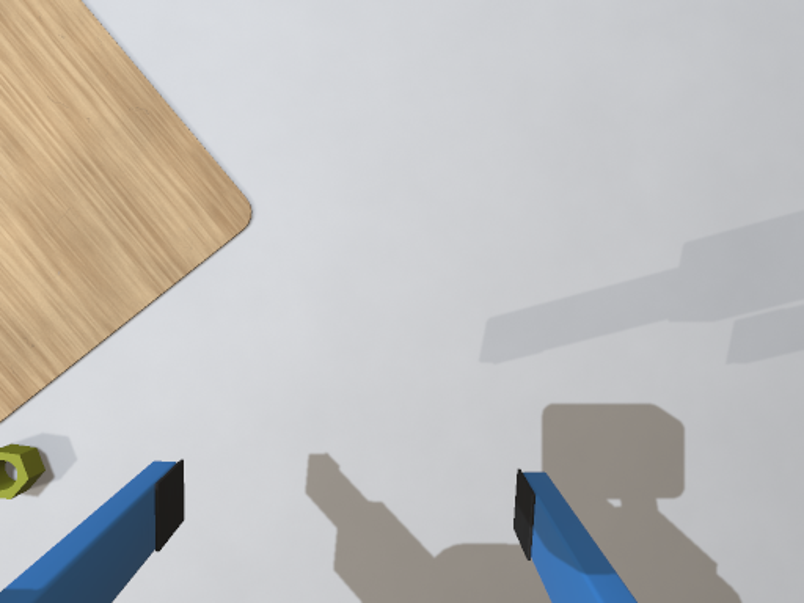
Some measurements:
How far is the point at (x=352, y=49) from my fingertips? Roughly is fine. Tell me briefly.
0.20 metres, roughly.
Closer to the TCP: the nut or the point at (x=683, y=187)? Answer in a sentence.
It's the nut that's closer.
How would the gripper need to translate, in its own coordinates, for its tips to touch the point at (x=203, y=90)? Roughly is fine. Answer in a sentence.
Go 0.08 metres left, 0.15 metres up and 0.09 metres forward.
